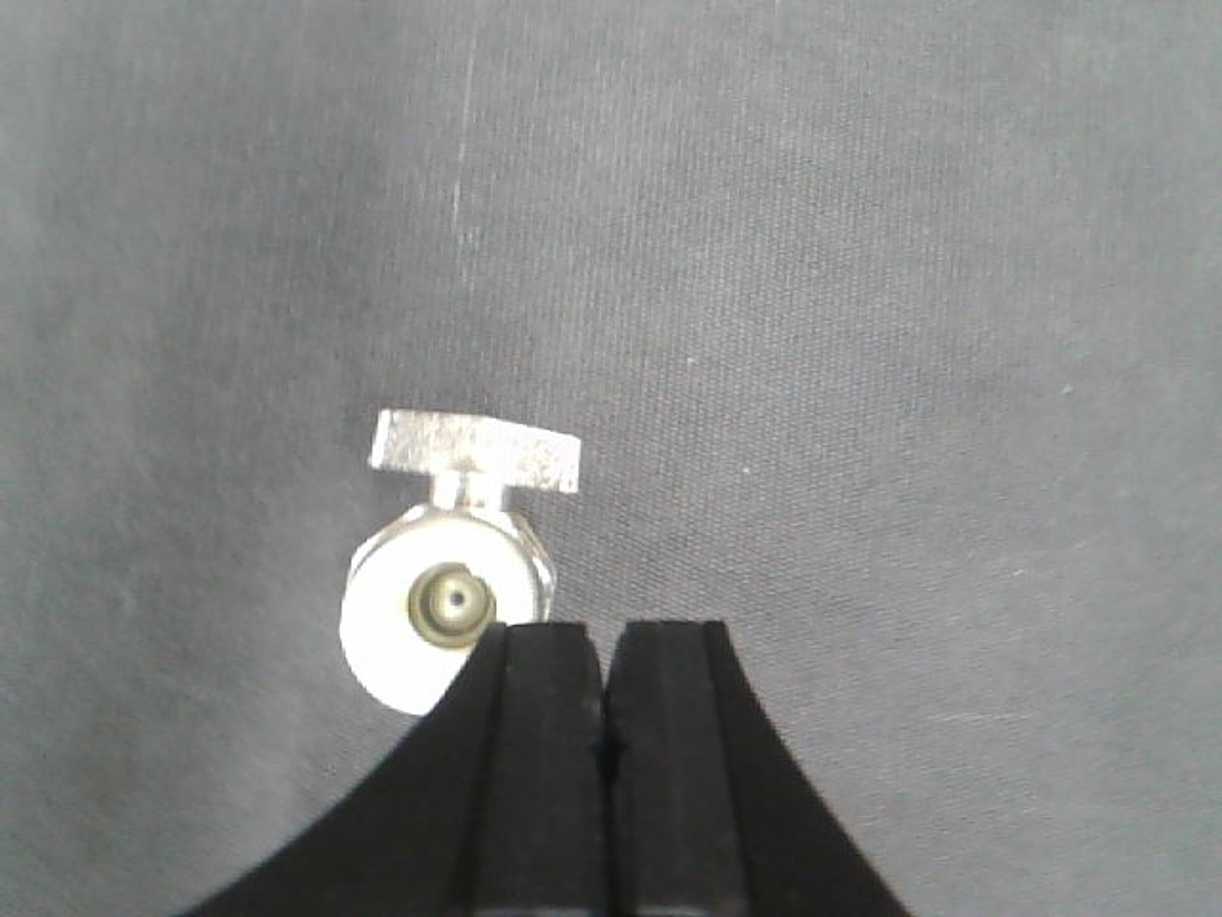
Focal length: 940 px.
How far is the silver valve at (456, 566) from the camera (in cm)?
19.6
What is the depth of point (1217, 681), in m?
0.276
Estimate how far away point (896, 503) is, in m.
0.275
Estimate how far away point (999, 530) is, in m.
0.276
